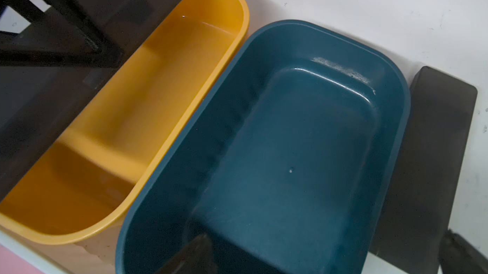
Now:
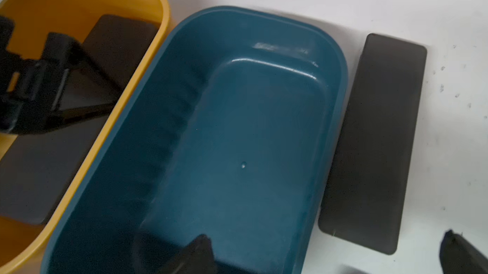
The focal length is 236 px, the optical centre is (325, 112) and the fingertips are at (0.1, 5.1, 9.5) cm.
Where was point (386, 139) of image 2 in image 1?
[432, 170]
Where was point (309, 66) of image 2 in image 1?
[363, 86]
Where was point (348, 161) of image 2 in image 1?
[395, 184]
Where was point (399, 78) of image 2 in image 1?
[449, 113]
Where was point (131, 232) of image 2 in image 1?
[184, 216]
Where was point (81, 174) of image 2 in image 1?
[159, 157]
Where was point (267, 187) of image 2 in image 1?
[312, 196]
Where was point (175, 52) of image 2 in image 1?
[248, 56]
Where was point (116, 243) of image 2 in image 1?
[172, 225]
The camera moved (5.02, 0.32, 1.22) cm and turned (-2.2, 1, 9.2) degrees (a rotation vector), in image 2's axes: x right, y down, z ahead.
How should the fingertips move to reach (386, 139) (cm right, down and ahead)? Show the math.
In image 1: (432, 170)
Lens distortion: small
Without the rotation = (432, 170) rotated by (2.2, -1, -9.2) degrees = (433, 143)
Shift in x = 433 - 386 = 47 px
Pixels from centre = 433 - 325 = 108 px
Depth = (focal length * move right - pixels from centre * move ahead) / shift = (236 * 5.02 - 108 * 1.22) / 47 = (1184.72 - 131.76) / 47 = 1052.96 / 47 = 22.4 cm
Right of the camera ≈ 5.8 cm
Down from the camera ≈ 2.4 cm
From the fingertips = (right, down, depth) - fingertips = (5.8, 2.4, 22.4) - (0.1, 5.1, 9.5) = (5.7, -2.7, 12.9) cm
Would closing now pinch that exact spot? no
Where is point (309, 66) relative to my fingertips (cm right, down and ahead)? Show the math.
In image 1: (363, 86)
Lens distortion: small
Without the rotation = (363, 86) rotated by (2.2, -1, -9.2) degrees = (354, 71)
Shift in x = 354 - 309 = 45 px
Pixels from centre = 354 - 325 = 29 px
Depth = (focal length * move right - pixels from centre * move ahead) / shift = (236 * 5.02 - 29 * 1.22) / 45 = (1184.72 - 35.38) / 45 = 1149.34 / 45 = 25.5 cm
Right of the camera ≈ -1.7 cm
Down from the camera ≈ -4.6 cm
From the fingertips = (right, down, depth) - fingertips = (-1.7, -4.6, 25.5) - (0.1, 5.1, 9.5) = (-1.8, -9.7, 16.0) cm
Would closing now pinch that exact spot? no
